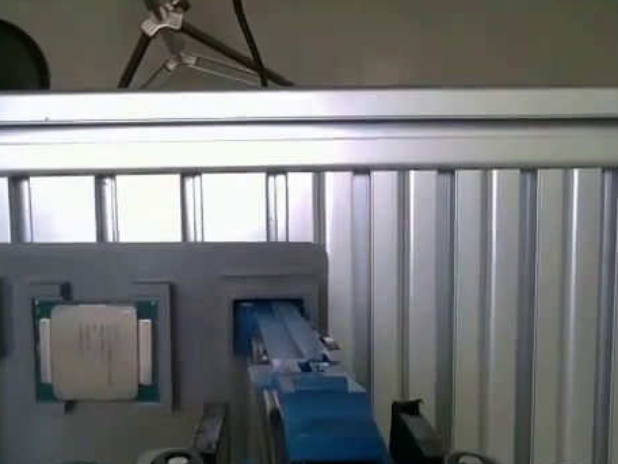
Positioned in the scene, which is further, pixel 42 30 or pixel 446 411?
pixel 42 30

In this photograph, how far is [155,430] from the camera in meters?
0.238

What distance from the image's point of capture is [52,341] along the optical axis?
8.59 inches

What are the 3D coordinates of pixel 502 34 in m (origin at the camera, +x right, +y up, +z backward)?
(0.392, 0.401, -1.125)

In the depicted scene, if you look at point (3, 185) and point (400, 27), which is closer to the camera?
point (3, 185)

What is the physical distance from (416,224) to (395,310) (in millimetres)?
42

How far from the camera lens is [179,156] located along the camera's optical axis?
0.243 meters

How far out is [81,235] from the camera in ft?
0.781

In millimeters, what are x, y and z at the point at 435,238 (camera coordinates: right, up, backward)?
(60, -3, -258)

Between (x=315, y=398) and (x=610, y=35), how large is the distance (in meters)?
1.283

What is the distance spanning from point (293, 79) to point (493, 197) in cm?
87.4

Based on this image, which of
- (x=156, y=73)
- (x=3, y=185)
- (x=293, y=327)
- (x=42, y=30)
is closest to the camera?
(x=293, y=327)

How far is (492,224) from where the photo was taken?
261 millimetres

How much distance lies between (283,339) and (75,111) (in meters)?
0.154

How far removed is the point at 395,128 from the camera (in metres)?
0.256

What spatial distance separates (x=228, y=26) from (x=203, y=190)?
906 millimetres

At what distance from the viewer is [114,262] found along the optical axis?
234mm

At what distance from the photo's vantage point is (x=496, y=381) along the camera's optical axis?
0.864 feet

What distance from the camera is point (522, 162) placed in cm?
26.1

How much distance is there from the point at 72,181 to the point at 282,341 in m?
0.142

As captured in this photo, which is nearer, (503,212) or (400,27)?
(503,212)

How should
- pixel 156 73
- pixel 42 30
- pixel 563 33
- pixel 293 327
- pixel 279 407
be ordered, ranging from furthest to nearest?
1. pixel 563 33
2. pixel 42 30
3. pixel 156 73
4. pixel 293 327
5. pixel 279 407

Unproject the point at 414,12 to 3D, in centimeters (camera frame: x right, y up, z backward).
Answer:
(21.0, 44.0, -110.2)
